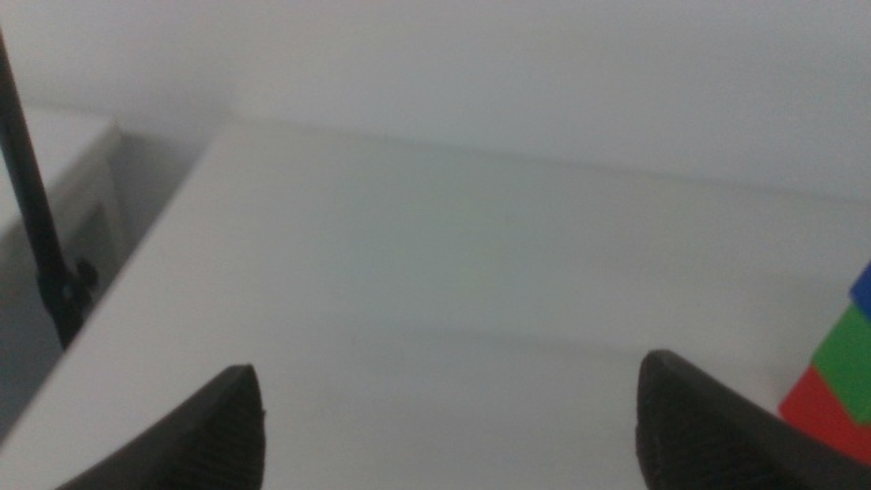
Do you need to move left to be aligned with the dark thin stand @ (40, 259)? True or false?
True.
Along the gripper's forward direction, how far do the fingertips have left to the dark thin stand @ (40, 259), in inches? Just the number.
12.3
